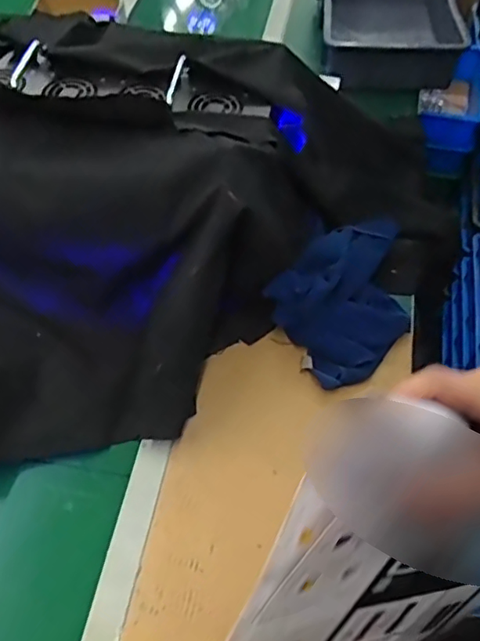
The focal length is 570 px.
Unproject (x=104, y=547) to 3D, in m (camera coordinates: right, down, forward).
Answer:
(-0.162, 0.272, 0.655)

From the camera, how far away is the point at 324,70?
117.8cm

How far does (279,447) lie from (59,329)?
0.317m

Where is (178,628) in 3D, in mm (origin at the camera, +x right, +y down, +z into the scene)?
(-66, 332, 575)

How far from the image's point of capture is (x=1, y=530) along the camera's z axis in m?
0.651

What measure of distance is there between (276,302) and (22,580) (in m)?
0.460

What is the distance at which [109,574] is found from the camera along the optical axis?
0.609m

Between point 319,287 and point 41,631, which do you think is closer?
point 41,631

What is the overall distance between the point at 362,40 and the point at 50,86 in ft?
2.493

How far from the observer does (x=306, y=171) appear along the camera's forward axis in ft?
2.692

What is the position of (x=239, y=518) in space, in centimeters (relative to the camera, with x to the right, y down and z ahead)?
(-0.1, 23.6, 65.1)

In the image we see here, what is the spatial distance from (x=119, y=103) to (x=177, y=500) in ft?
1.573

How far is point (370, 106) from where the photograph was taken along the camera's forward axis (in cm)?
117.1

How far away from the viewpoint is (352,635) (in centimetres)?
38.0

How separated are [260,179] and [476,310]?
26.65 inches

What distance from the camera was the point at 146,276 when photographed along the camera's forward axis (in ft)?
2.345

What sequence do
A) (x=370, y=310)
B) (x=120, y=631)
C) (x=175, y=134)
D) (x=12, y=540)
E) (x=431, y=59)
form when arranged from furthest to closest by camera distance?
(x=431, y=59) > (x=370, y=310) > (x=175, y=134) > (x=12, y=540) > (x=120, y=631)

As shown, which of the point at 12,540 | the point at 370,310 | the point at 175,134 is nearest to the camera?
the point at 12,540

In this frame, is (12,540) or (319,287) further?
(319,287)

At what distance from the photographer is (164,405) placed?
2.344ft

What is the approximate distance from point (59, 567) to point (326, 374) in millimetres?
408

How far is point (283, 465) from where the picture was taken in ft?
2.275
